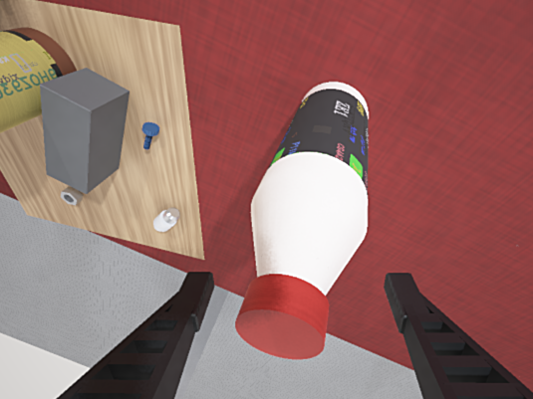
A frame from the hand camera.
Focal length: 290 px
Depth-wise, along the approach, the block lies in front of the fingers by 137 millimetres.
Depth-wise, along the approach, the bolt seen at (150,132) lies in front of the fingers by 166 millimetres.
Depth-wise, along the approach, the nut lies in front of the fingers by 214 millimetres.
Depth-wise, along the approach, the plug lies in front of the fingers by 184 millimetres.
